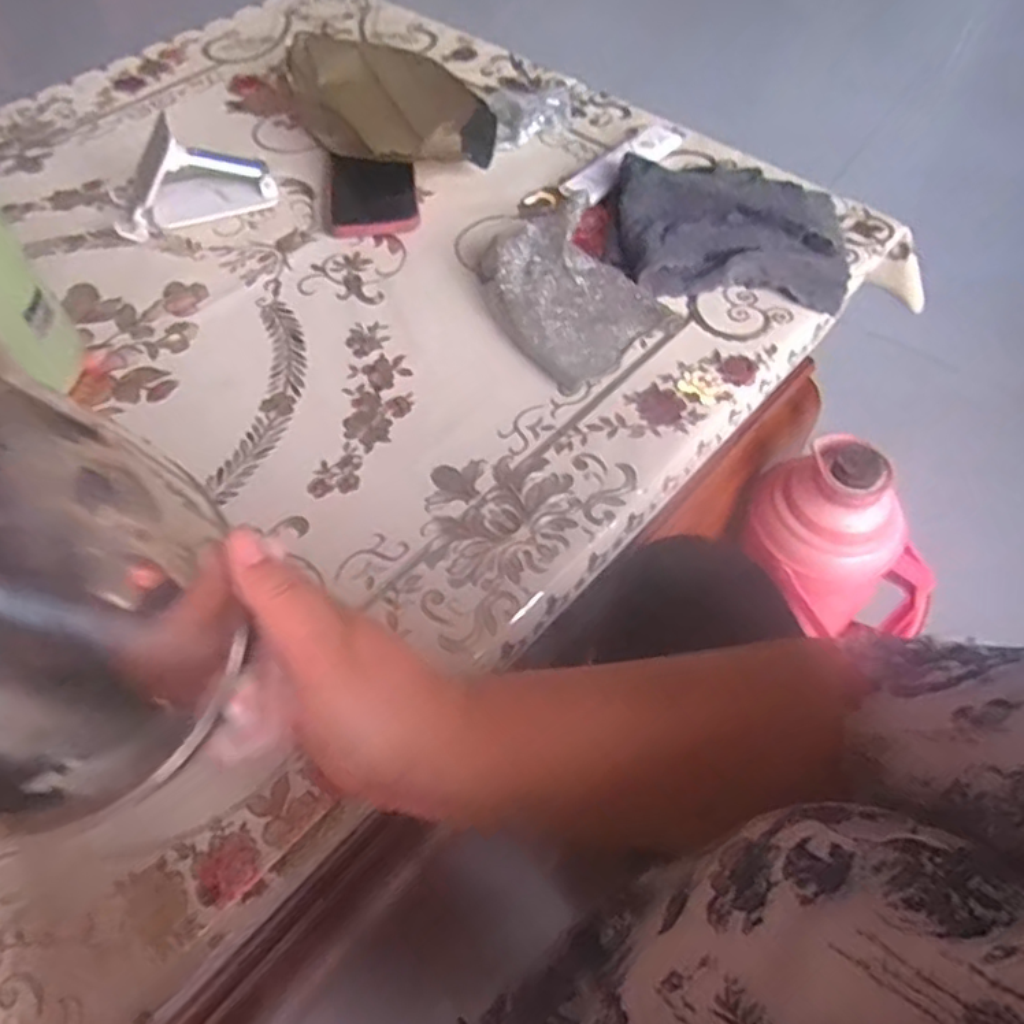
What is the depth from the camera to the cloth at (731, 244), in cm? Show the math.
Edge pixels: (614, 225), (850, 253)
Real span across the line of sight ≈ 20.3 cm
Span in the image = √((850 - 614)² + (253 - 225)²) = 238 px
Focal length ≈ 770 px
Distance = focal length × real span / span in the image = 770 × 20.3 / 238 = 65.7 cm
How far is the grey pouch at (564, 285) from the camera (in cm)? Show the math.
Edge pixels: (506, 230), (617, 366)
Real span across the line of sight ≈ 14.0 cm
Span in the image = √((617 - 506)² + (366 - 230)²) = 176 px
Distance = focal length × real span / span in the image = 770 × 14.0 / 176 = 61.2 cm
